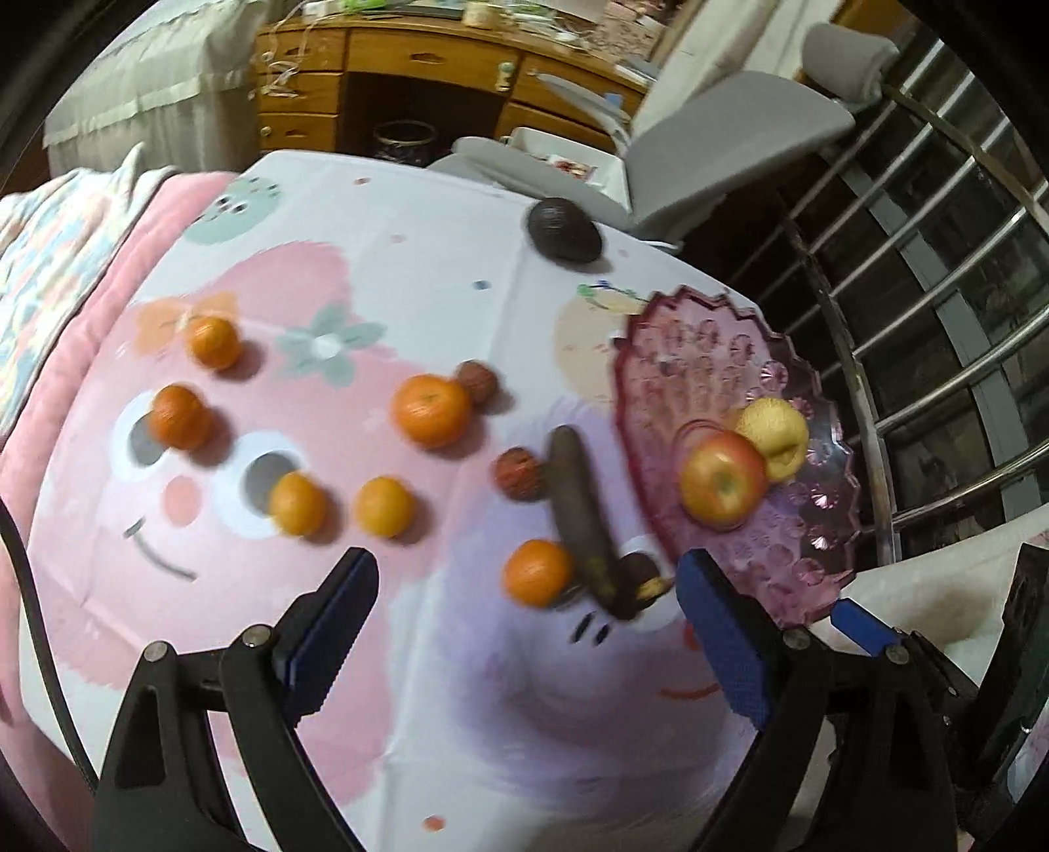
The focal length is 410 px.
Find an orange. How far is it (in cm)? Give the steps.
Position in the image: (537, 572)
Edges: (513, 553), (562, 592)
Apparent size = sqrt((562 - 513)^2 + (592 - 553)^2) = 63 px
Actual size ≈ 3.4 cm
Depth = focal length * actual size / apparent size = 410 * 3.4 / 63 = 22.1 cm
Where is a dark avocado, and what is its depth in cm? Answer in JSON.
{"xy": [562, 232], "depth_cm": 32.3}
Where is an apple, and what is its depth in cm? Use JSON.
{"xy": [722, 484], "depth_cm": 24.5}
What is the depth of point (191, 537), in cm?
18.2
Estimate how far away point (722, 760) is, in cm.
21.6
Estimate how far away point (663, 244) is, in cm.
52.1
